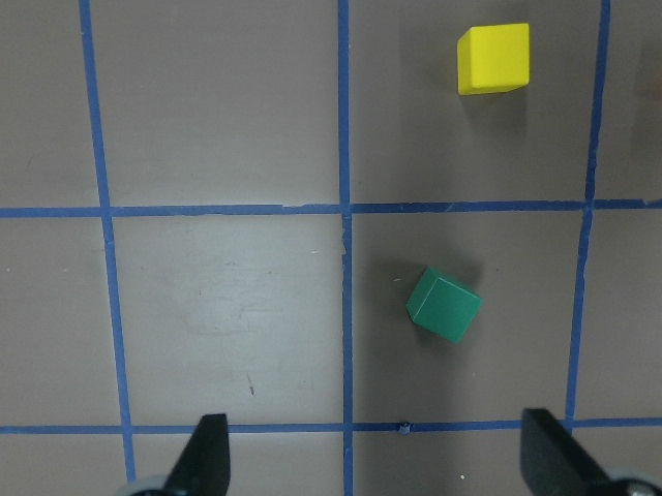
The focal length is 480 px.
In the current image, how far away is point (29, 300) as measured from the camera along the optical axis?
0.494 m

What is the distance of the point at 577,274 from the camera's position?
0.490 meters

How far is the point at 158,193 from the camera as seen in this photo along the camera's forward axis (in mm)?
474

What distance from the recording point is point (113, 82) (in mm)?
455

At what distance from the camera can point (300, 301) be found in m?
0.495

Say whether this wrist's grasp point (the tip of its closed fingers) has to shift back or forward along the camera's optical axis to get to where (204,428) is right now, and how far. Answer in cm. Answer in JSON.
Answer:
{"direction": "back", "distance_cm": 2.6}

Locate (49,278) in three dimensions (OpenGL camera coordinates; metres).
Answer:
(-0.291, -0.029, -0.490)

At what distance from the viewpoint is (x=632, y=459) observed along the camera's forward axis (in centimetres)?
52.9

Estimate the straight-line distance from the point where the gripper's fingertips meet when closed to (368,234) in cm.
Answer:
33.1

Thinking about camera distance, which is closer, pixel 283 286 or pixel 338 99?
pixel 338 99

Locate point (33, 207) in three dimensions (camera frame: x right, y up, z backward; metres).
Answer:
(-0.299, 0.043, -0.476)

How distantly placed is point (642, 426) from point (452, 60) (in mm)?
441

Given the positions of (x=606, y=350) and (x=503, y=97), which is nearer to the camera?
(x=503, y=97)

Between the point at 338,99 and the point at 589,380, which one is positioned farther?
the point at 589,380

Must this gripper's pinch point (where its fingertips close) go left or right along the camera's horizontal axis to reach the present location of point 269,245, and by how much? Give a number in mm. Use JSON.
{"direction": "left", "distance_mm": 77}

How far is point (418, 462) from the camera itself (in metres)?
0.529

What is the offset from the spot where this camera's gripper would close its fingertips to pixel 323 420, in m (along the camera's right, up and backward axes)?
(-0.024, -0.127, -0.359)

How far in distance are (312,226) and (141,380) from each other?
248 mm

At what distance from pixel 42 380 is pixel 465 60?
1.750 feet

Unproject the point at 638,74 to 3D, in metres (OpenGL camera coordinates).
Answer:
(0.290, 0.167, -0.454)

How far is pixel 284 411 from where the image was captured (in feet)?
1.699

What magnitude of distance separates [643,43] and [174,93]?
44.6cm

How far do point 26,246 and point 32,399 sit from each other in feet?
0.552

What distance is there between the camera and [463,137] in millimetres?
465

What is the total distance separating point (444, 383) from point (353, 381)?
9.7 centimetres
